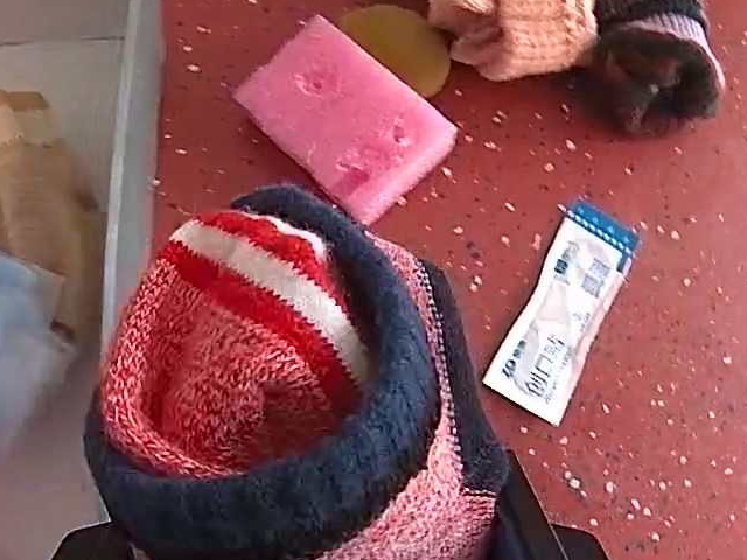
Working left-to-right across the frame, which of the sponge and the sachet at (564,331) gets handled last, the sponge or the sachet at (564,331)?

the sachet

For someone standing across from the camera and looking straight back at it, is the sponge to the right or left of the sachet at (564,331)?

right

Leaving out the nearer of the sponge and the rolled sock at (290,407) to the camera, is the sponge the one left?

yes

In pixel coordinates with the origin at the top-left and y increasing downward, which has the larger y value: the sachet at (564,331) or the sponge?

the sachet

Does the sponge fail to be farther from the camera than the rolled sock at (290,407)?

no

